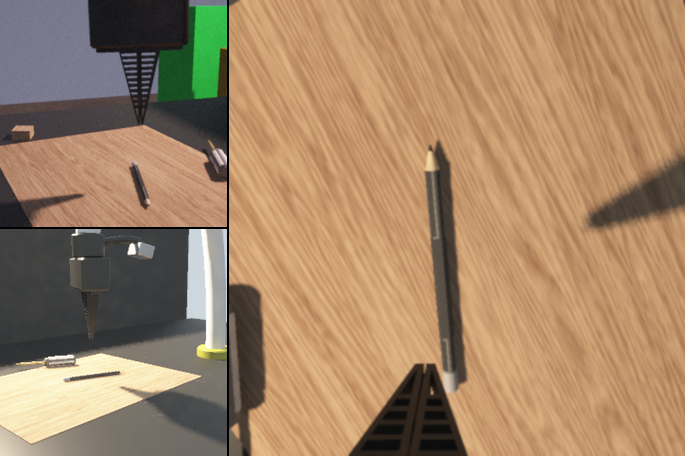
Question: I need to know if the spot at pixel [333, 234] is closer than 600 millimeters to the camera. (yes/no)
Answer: Yes.

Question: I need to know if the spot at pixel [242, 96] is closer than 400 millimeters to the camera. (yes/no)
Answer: Yes.

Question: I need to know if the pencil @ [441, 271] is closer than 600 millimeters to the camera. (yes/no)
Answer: Yes.

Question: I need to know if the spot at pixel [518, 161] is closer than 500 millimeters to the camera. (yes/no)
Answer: Yes.

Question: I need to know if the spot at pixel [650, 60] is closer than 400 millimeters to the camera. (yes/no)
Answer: Yes.

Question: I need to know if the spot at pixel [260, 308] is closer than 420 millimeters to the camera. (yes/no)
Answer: Yes.

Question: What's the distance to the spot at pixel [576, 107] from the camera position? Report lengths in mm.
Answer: 227 millimeters, roughly.

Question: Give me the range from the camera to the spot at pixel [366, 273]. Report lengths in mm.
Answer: About 256 millimeters from the camera.

